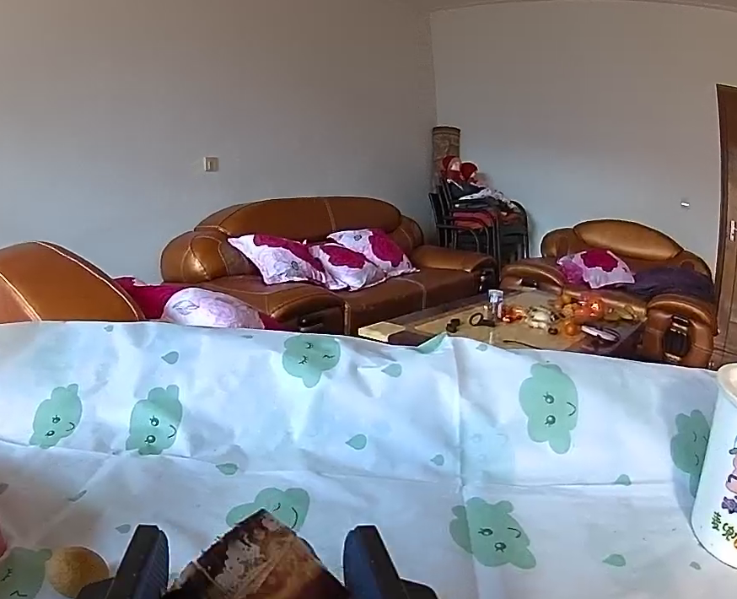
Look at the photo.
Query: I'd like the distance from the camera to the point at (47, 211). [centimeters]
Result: 218
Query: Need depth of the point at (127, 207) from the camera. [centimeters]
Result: 253
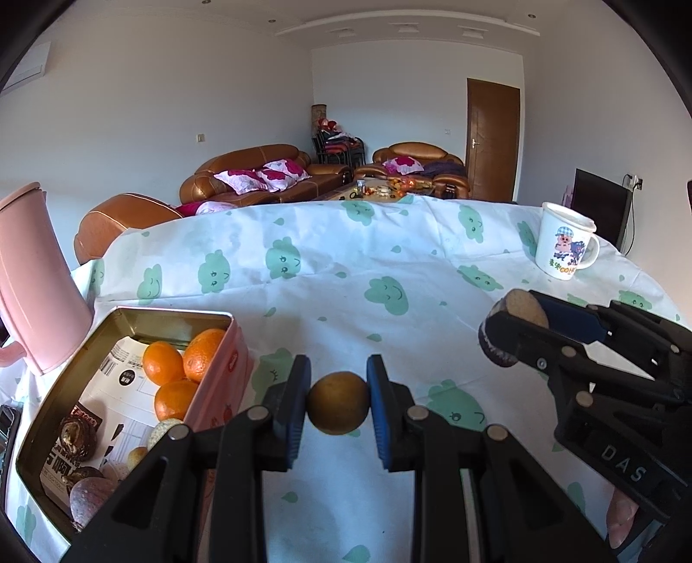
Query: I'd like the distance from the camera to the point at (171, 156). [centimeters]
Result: 194
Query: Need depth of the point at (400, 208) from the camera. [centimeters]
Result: 36
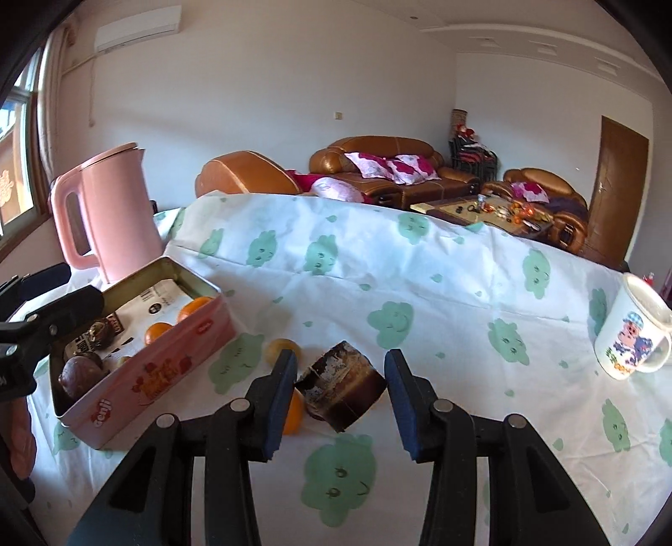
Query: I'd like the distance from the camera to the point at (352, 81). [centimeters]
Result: 228
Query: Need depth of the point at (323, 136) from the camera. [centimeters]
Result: 247
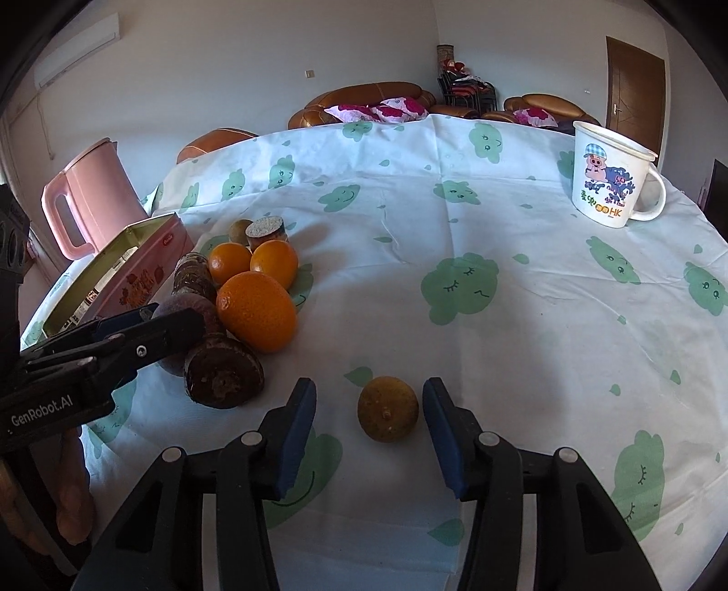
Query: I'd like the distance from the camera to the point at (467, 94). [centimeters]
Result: 273
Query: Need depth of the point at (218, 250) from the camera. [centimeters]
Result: 19
